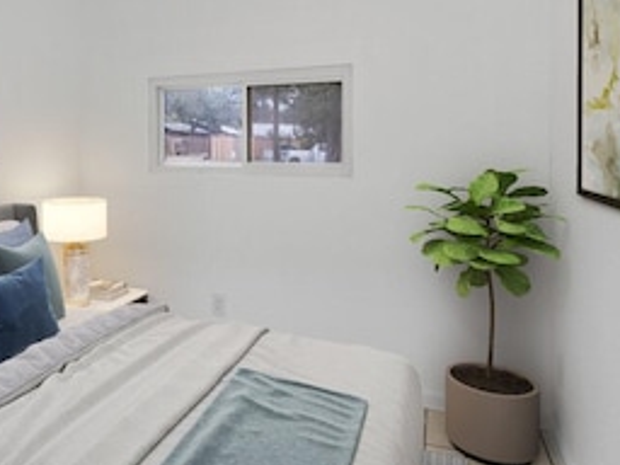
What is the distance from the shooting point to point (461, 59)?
296cm

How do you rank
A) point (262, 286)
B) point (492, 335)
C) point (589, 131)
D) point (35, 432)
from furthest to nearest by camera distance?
point (262, 286) > point (492, 335) > point (589, 131) > point (35, 432)

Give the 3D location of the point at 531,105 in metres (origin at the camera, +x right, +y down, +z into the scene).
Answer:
(1.04, -0.67, 2.94)

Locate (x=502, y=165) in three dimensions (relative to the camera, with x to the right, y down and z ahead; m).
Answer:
(0.92, -0.38, 3.02)

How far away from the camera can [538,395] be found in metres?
2.86

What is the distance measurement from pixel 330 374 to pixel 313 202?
4.22 feet

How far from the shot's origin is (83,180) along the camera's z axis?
11.5 ft

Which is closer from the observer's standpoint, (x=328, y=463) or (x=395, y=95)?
(x=328, y=463)

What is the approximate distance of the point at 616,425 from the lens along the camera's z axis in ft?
6.77

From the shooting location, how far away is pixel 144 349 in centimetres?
209

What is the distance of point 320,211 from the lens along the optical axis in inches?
127

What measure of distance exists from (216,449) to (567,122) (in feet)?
6.39

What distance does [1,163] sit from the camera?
2779 millimetres

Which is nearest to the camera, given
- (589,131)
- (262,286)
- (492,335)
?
(589,131)

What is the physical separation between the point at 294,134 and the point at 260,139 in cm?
21

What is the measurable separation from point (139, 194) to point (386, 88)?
1.68 metres

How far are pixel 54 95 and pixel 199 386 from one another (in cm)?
226

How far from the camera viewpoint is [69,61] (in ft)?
10.7

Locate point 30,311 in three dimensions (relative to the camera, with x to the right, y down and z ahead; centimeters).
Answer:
(-113, 31, 205)

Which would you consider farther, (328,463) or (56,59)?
(56,59)

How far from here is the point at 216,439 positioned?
1.61 meters

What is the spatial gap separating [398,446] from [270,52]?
2200mm

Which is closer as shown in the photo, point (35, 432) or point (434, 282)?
point (35, 432)
